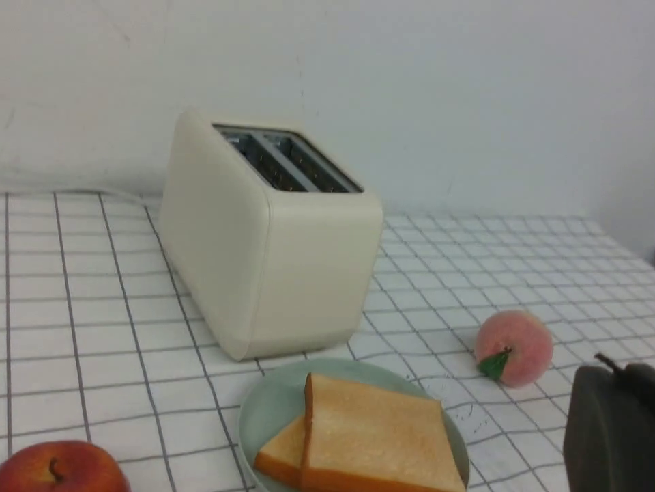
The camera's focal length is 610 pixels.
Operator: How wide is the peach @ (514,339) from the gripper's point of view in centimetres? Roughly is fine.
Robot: approx. 8 centimetres
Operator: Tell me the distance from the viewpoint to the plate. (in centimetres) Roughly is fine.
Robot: approx. 50 centimetres
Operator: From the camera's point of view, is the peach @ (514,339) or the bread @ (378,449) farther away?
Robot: the peach
